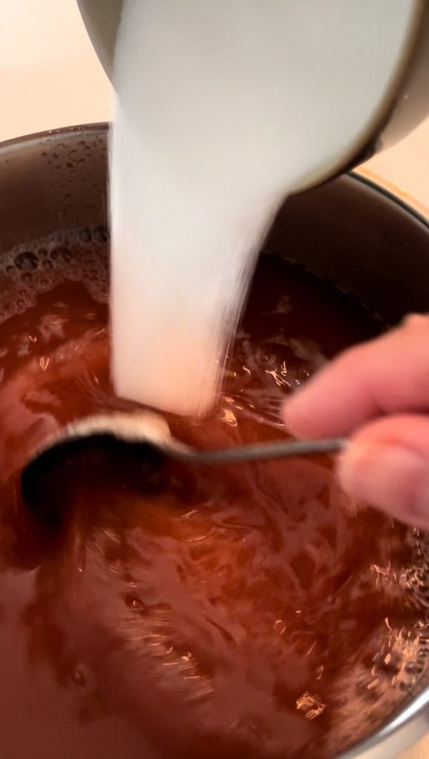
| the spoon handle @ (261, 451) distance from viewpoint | 46 cm |
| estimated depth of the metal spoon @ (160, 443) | 52 cm |
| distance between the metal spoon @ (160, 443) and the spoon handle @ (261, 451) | 7 cm |
